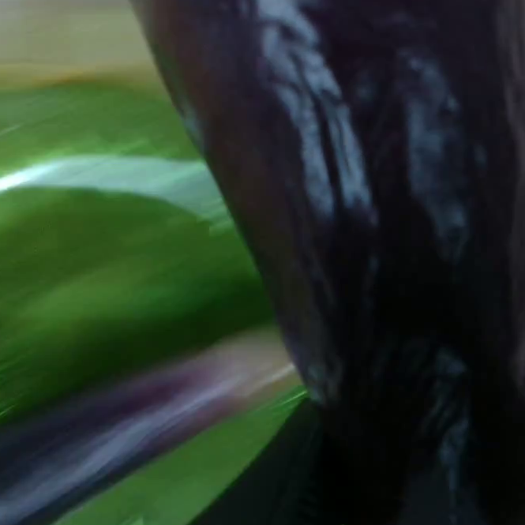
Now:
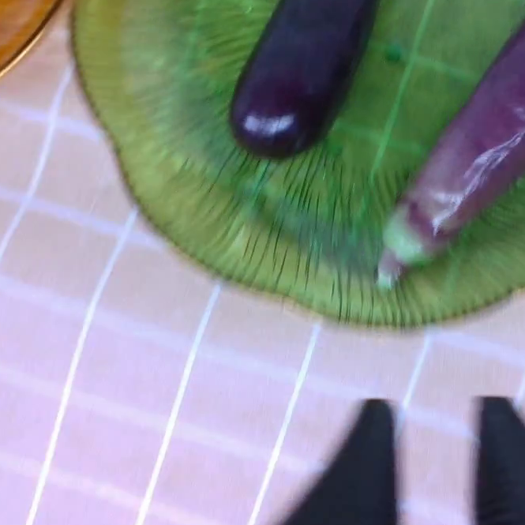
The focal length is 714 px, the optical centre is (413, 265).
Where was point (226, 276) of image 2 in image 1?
out of view
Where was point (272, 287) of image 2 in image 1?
out of view
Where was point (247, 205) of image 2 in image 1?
out of view
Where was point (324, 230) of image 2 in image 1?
out of view
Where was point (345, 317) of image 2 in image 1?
out of view
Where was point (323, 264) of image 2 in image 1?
out of view
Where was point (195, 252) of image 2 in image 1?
out of view
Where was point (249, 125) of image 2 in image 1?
out of view
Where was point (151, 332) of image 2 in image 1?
out of view
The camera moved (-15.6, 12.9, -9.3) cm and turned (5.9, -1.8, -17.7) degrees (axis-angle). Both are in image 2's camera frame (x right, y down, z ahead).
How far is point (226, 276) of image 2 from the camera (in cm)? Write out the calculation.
In image 1: out of view, so can't triangulate
Estimated depth ~ 29.8 cm
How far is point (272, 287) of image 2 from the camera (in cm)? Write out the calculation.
In image 1: out of view, so can't triangulate
Estimated depth ~ 30.1 cm
